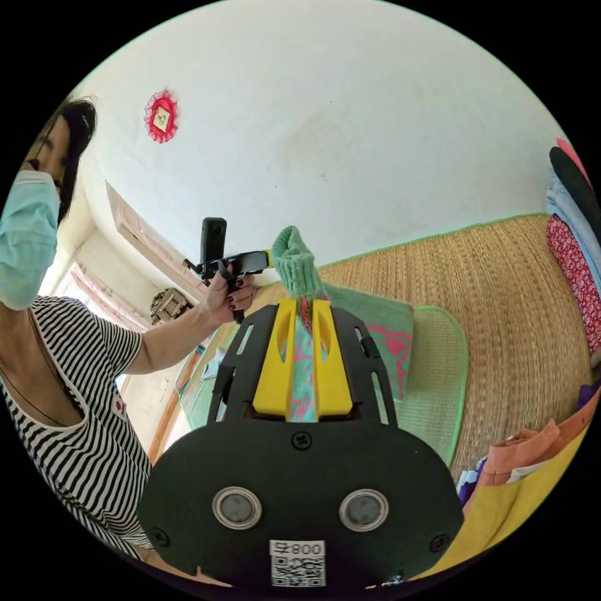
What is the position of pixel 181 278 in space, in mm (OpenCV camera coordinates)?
(-1425, -320, 1763)

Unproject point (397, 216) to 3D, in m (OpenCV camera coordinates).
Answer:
(0.273, -0.258, 0.428)

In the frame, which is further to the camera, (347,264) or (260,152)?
(347,264)

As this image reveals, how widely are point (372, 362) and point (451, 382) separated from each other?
0.279 m

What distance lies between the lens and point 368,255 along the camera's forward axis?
0.568 m

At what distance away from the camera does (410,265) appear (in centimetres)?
43.2

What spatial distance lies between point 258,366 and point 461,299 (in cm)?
42.0

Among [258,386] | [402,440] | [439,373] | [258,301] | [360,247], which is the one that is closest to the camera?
[402,440]

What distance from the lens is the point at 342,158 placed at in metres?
0.356

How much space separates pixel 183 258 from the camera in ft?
3.816

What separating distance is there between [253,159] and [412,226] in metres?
0.526

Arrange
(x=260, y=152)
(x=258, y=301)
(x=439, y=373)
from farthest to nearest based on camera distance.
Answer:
1. (x=258, y=301)
2. (x=260, y=152)
3. (x=439, y=373)

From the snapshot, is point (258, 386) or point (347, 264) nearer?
point (258, 386)

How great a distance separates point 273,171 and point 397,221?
40.2cm

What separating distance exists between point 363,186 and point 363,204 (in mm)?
54

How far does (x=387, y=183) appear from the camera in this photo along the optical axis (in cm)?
36.7

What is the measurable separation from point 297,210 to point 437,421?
65.5 centimetres

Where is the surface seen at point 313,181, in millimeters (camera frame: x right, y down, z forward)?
(29, -361, 437)

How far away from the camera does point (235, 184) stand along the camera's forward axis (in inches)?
20.22

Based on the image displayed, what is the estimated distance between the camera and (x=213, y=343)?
3.474 feet

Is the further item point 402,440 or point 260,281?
point 260,281

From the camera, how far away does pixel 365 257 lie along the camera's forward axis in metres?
0.571

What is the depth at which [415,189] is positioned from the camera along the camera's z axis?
0.344 m
